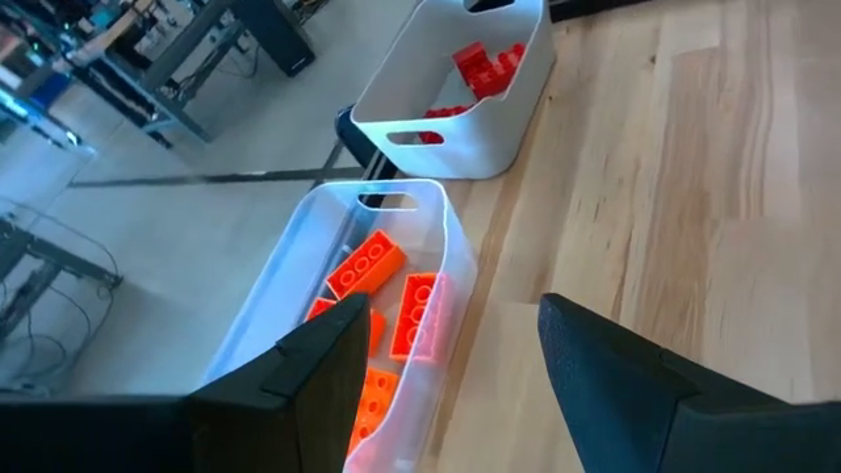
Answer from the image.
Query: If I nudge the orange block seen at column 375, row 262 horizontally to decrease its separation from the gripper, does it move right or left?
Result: right
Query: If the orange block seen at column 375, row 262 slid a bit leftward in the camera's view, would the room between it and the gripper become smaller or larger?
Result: larger
